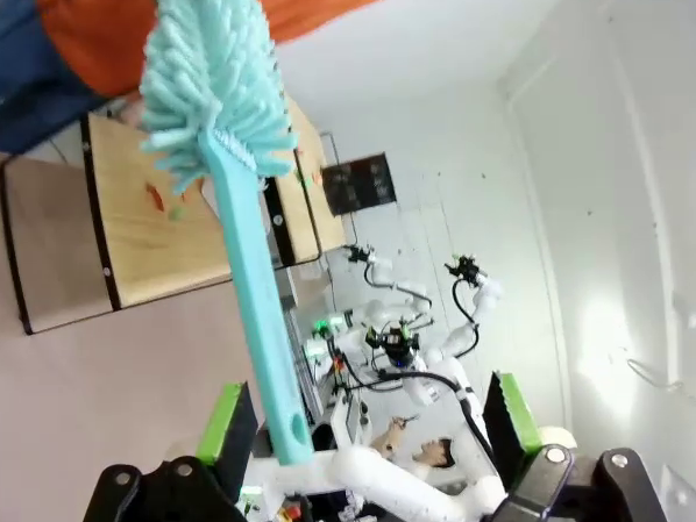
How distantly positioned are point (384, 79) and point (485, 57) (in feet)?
2.662

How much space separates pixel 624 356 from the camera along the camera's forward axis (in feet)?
7.845

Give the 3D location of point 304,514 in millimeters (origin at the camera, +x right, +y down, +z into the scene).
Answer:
(-140, 772, 1119)

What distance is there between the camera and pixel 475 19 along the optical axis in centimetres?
219.4

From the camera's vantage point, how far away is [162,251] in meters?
0.453

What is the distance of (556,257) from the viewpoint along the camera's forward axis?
331.7cm

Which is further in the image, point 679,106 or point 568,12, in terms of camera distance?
point 568,12

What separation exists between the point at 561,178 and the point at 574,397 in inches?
83.18

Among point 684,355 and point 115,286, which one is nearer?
point 115,286

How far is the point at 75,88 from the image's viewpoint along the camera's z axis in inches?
23.92

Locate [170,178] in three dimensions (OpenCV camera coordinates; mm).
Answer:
(-230, -109, 507)

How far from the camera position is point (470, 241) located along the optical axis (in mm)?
3659

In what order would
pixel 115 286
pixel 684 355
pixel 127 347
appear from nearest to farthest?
1. pixel 115 286
2. pixel 127 347
3. pixel 684 355

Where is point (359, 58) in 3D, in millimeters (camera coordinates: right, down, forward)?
(67, -1397, 2676)

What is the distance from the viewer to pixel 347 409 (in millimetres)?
2466

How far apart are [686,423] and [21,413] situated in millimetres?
2706

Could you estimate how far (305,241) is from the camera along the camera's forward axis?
0.356 meters

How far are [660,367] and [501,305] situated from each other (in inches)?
71.15

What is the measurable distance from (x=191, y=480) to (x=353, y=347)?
2143 mm

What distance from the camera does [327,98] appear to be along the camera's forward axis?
332.9 cm

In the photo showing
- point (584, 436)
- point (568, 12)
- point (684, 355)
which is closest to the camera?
point (684, 355)

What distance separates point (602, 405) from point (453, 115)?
280.6 centimetres

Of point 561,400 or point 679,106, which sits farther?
point 561,400
